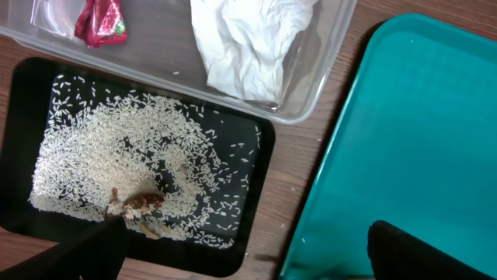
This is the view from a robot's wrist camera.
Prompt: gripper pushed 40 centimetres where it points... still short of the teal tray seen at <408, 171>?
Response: No.

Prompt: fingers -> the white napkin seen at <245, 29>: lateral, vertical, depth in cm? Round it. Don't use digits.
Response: Zero centimetres left; six centimetres up; twenty-one centimetres forward.

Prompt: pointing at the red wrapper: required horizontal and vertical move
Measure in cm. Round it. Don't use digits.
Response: Fifteen centimetres left; six centimetres up.

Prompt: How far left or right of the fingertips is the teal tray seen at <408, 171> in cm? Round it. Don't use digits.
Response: Twenty centimetres right.

